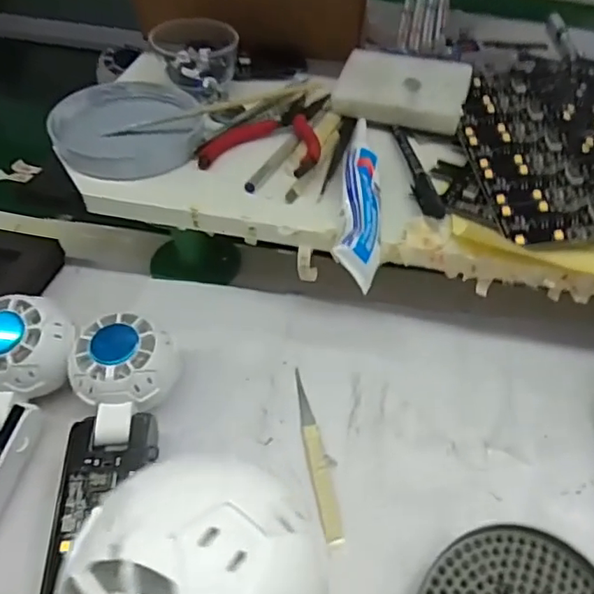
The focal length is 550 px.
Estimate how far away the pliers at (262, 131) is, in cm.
41.0
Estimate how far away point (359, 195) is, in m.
0.35
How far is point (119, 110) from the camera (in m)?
0.39
